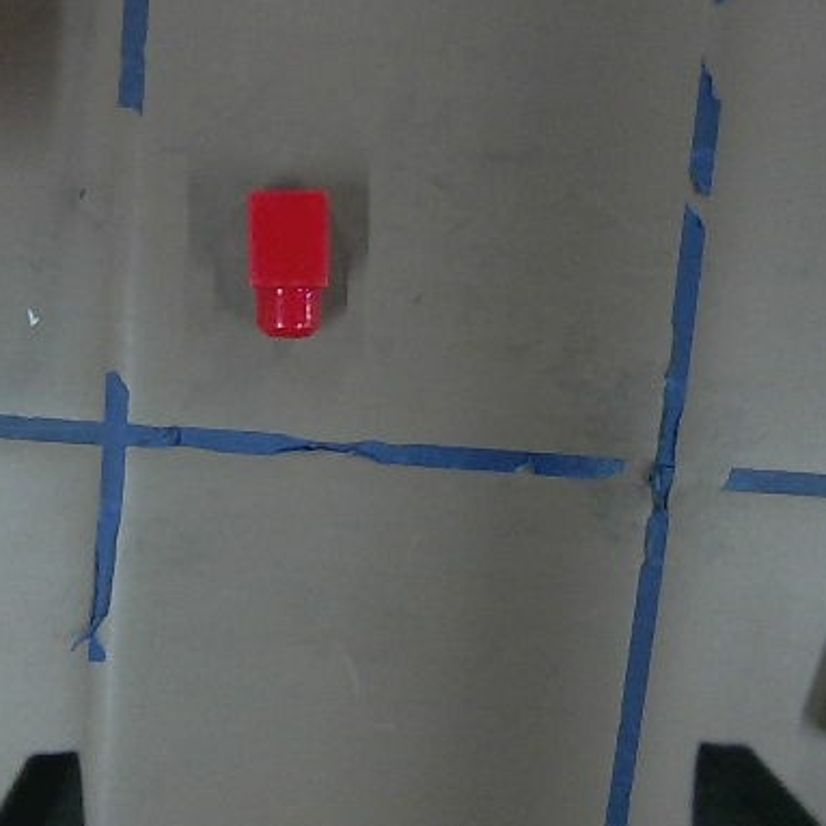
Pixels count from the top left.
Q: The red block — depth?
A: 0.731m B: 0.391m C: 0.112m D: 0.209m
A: B: 0.391m
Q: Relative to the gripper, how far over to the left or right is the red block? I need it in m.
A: 0.019m left.
